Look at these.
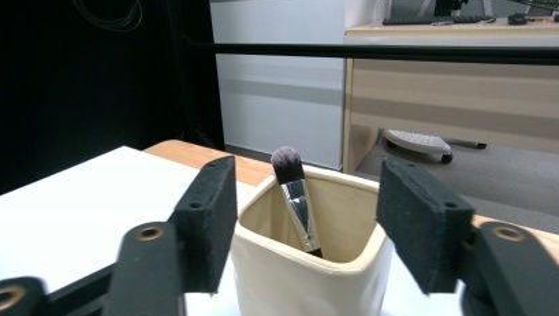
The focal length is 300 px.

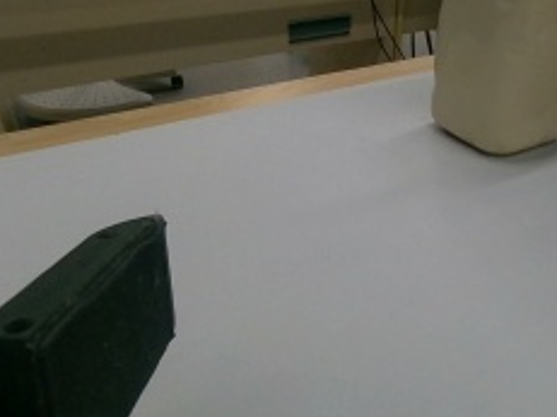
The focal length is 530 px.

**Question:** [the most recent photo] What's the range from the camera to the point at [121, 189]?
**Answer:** The camera depth at the point at [121, 189] is 33.0 cm.

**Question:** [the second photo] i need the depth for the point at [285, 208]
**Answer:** The point at [285, 208] sits 30.2 cm from the camera.

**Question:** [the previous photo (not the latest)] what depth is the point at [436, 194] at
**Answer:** The point at [436, 194] sits 7.1 cm from the camera.

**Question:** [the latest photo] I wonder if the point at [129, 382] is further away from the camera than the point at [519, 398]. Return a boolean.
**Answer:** False

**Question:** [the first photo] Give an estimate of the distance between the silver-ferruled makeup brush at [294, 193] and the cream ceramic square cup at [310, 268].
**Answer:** The 3D distance between the silver-ferruled makeup brush at [294, 193] and the cream ceramic square cup at [310, 268] comes to 6.8 cm.

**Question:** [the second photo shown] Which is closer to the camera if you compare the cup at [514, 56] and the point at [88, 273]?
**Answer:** Of the point at [88, 273] and the cup at [514, 56], the one nearer the lens is the point at [88, 273].

